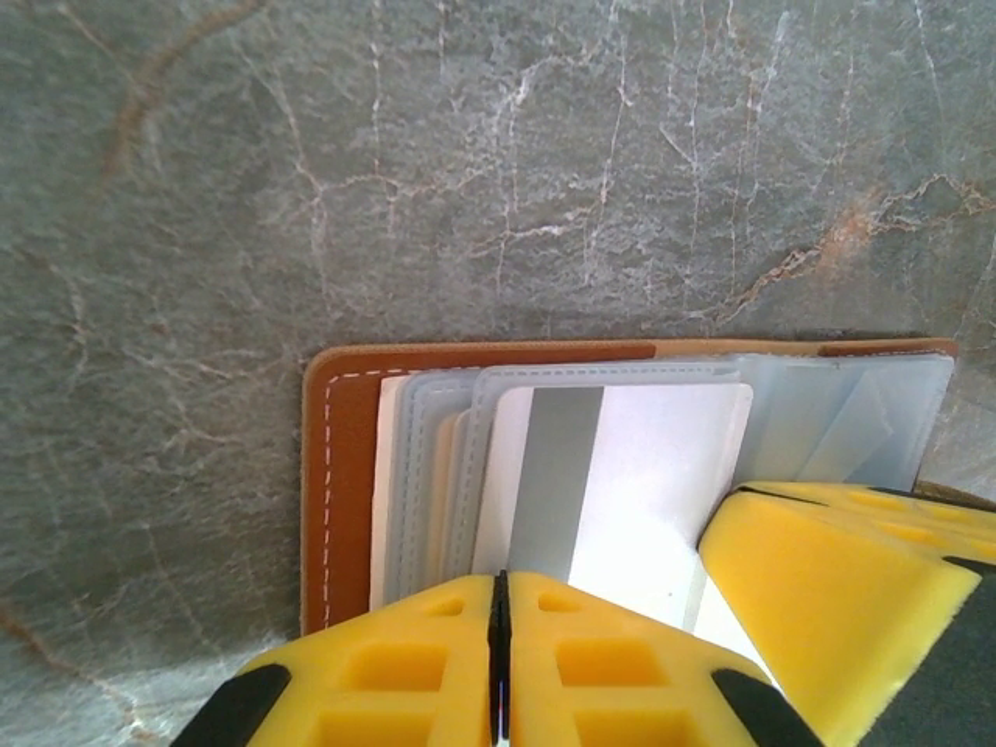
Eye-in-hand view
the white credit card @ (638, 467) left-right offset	right by 2.4 cm
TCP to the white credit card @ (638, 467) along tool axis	1.8 cm
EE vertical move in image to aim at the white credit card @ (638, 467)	up
